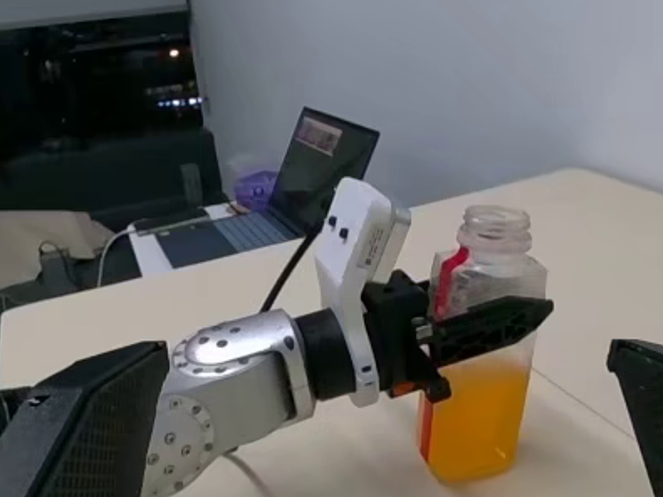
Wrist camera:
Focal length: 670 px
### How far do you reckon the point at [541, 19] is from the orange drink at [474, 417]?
Approx. 25.6 inches

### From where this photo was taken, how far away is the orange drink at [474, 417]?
Approx. 14.1 inches

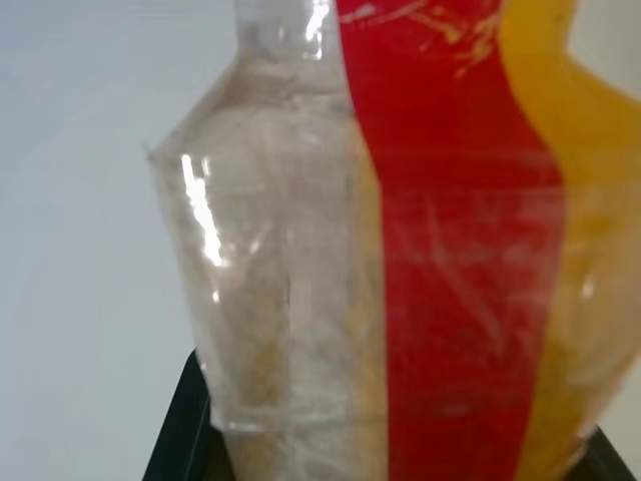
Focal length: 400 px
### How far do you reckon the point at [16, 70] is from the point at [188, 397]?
Approx. 11.7 inches

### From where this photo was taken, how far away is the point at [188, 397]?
Approx. 2.6 inches

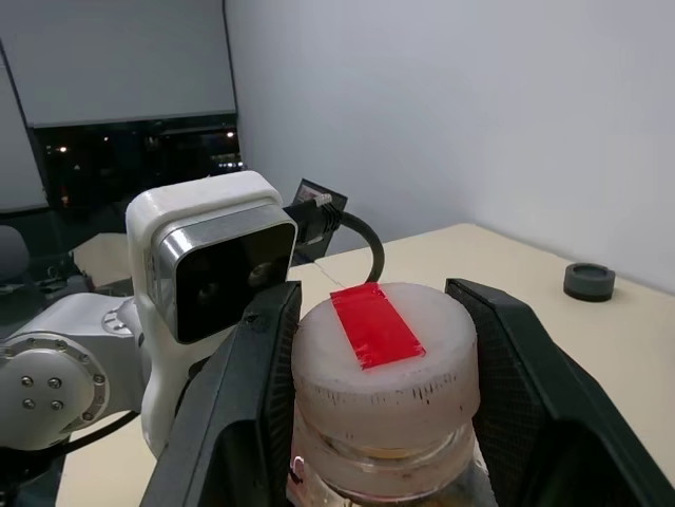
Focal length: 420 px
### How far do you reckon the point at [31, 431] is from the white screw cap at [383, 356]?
Approx. 8.2 inches

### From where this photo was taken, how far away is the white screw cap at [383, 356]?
Approx. 2.9 inches

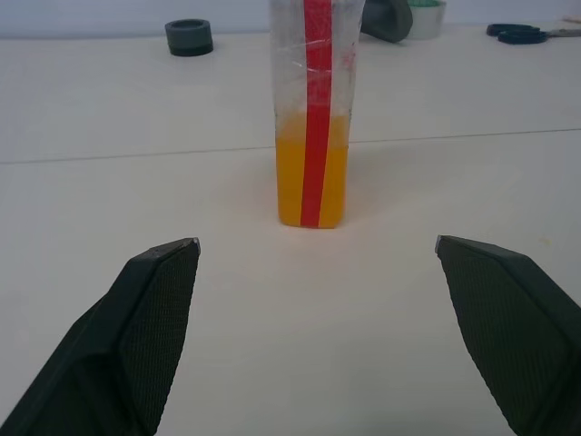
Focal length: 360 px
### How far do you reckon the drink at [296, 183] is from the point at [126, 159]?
Approx. 6.3 inches

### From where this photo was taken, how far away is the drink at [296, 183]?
Approx. 8.1 inches

